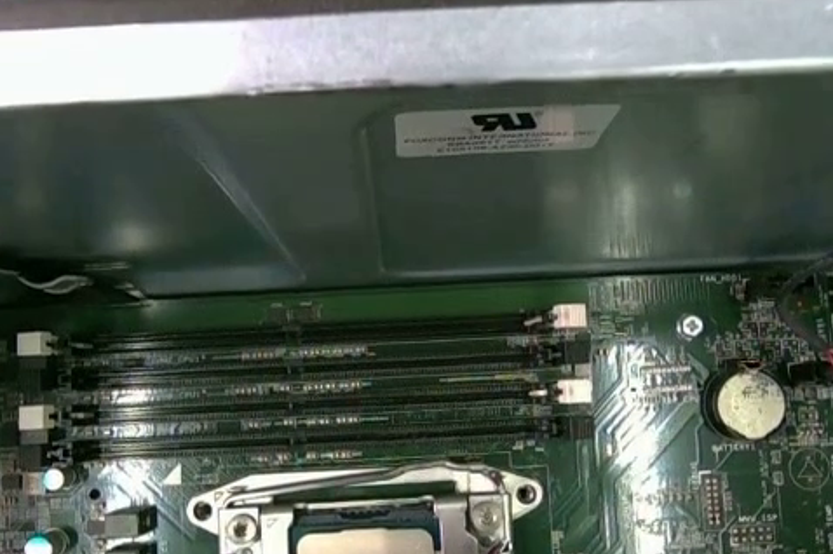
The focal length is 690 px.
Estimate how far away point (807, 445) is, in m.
0.20
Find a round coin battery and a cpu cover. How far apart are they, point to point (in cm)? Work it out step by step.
Round coin battery: pixel (748, 399), depth: about 19.9 cm
Cpu cover: pixel (372, 507), depth: about 19.8 cm
Offset in the image plane: about 11.3 cm
Depth offset = 19.9 - 19.8 = 0.1 cm
Distance = sqrt(offset in the image plane^2 + depth offset^2) = sqrt(11.3^2 + 0.1^2) = 11.3 cm
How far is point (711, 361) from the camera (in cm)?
20.6
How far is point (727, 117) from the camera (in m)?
0.10
